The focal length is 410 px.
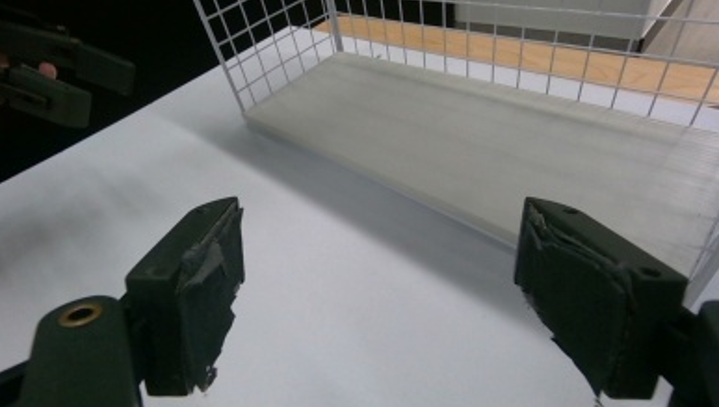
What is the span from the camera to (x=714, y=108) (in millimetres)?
312

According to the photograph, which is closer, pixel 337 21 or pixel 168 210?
pixel 168 210

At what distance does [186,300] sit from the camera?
0.07 meters

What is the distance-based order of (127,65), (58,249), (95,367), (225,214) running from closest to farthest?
(95,367), (225,214), (127,65), (58,249)

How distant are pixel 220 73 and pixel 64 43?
0.27 m

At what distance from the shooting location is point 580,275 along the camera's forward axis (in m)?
0.08

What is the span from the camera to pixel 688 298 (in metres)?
0.20

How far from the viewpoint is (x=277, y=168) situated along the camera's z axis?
368 millimetres

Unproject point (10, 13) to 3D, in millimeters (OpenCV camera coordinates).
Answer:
(-240, -130, 266)

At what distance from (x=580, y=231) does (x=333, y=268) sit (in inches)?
8.23

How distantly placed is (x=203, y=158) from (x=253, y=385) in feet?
0.82

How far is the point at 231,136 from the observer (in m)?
0.42

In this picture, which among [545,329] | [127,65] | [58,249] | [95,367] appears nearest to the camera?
[95,367]

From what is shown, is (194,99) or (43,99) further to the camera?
(194,99)

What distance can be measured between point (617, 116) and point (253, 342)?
1.015 ft

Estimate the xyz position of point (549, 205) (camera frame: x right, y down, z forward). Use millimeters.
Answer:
(43, 0, 94)

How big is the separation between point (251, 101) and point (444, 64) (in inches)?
8.81

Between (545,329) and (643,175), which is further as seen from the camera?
(643,175)

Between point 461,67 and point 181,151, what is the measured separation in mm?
305

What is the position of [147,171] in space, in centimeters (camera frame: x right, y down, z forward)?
(-21.7, -3.2, 40.4)

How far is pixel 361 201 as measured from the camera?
0.32 m

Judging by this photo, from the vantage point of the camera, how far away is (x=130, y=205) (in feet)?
1.21

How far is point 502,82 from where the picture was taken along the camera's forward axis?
14.93 inches
